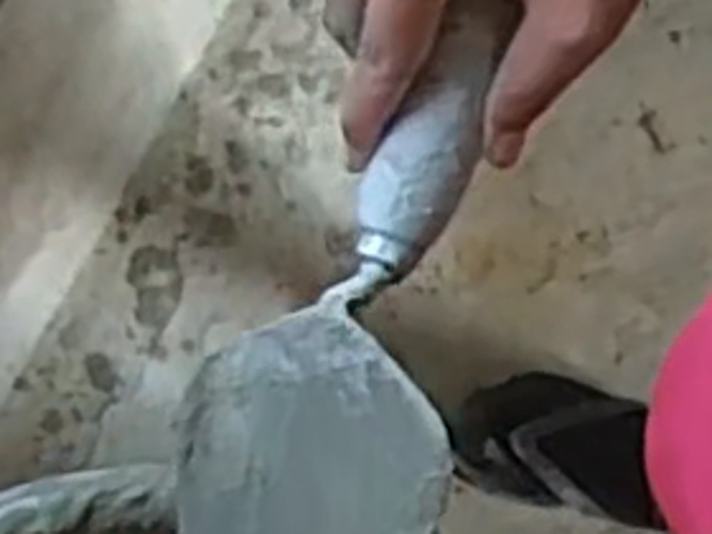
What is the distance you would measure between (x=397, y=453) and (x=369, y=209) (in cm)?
7.9

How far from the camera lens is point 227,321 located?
4.396 ft

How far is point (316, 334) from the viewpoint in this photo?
19.60 inches

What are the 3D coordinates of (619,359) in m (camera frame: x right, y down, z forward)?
(0.222, 0.079, 1.372)

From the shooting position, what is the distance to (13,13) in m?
0.98

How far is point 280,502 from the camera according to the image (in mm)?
513

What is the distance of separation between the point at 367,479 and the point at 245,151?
0.89m

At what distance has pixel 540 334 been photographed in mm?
1379

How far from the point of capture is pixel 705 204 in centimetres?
140.3

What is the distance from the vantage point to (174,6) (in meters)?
1.26

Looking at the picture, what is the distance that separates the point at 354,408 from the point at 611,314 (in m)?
0.91

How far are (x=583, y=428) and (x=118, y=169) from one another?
1.405ft

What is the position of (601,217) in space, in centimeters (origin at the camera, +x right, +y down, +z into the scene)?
(21.0, -4.2, 140.0)

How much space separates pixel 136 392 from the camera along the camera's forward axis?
1312 millimetres

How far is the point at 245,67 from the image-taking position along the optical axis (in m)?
1.38

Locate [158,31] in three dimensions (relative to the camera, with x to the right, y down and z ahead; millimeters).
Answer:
(-151, -179, 1262)
